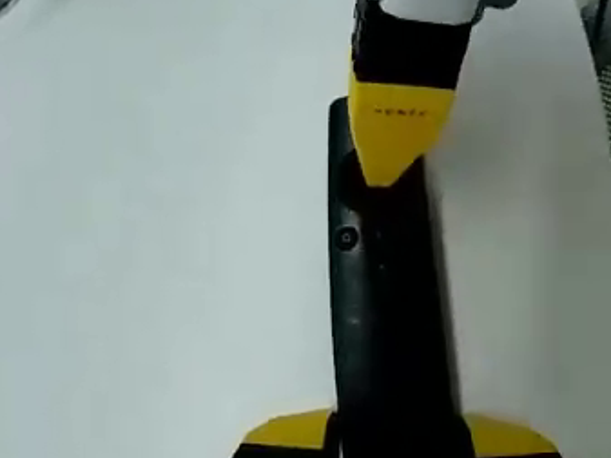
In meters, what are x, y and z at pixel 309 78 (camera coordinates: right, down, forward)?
(-0.001, -0.079, 0.193)

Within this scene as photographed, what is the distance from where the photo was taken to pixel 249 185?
17.7 cm

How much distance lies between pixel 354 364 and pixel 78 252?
16.9cm

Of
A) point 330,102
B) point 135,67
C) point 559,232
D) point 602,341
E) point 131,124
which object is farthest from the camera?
point 135,67

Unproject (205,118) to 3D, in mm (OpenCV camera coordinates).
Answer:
(-57, -59, 202)

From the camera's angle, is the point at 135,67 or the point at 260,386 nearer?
the point at 260,386

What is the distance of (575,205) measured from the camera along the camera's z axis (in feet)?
0.43

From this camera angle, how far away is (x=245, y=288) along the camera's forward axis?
159 mm

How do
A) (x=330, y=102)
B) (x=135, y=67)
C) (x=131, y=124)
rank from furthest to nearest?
(x=135, y=67)
(x=131, y=124)
(x=330, y=102)

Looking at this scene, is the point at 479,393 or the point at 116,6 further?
the point at 116,6

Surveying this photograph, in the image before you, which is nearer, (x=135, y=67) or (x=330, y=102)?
(x=330, y=102)

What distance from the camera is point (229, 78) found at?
21.0cm

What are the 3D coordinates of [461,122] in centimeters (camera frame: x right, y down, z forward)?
(7.0, -5.0, 16.0)

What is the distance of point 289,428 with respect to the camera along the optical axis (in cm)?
9.3

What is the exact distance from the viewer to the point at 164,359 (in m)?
0.16

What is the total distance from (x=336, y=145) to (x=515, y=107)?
0.09 meters

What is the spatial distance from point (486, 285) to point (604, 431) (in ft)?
0.26

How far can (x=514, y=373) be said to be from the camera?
0.12m

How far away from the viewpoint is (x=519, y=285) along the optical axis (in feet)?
0.42

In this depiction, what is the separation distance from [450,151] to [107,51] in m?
0.28

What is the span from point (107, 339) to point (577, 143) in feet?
0.81

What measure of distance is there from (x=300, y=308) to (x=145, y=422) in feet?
0.30

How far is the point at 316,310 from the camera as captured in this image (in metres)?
0.15
